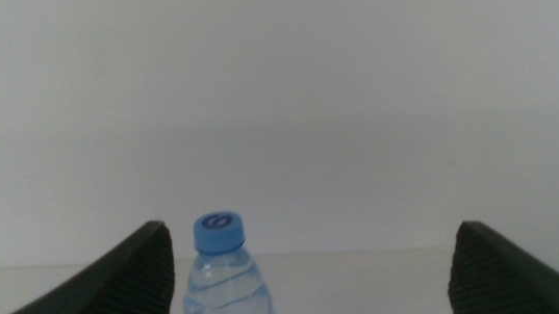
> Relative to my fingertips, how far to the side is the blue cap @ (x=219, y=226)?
I'd say 5.0 centimetres to the left.
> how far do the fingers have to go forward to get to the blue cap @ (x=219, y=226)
Roughly 15.4 centimetres.
